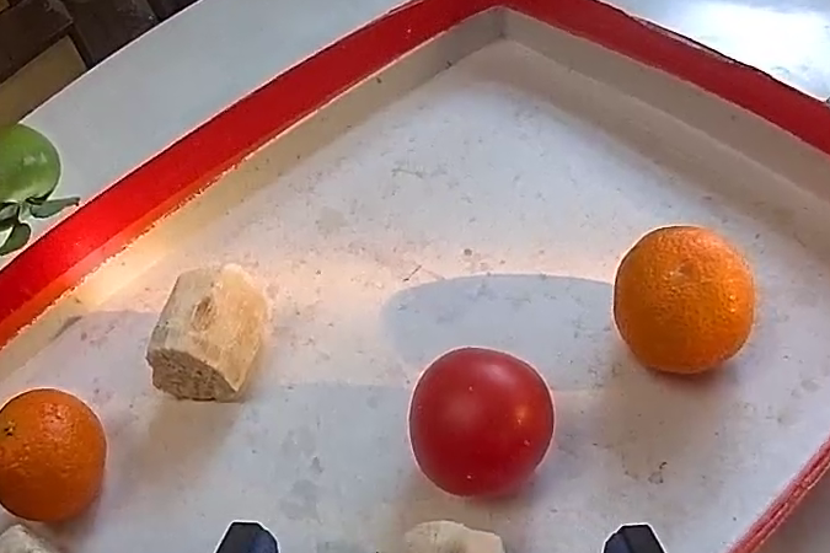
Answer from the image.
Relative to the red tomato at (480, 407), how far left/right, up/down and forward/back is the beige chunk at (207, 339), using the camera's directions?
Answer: 2.7 inches left, 0.6 inches up and 1.2 inches forward
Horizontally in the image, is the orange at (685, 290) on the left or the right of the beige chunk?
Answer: right
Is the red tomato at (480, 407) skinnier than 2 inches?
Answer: yes
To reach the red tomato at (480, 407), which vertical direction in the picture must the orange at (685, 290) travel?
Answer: down
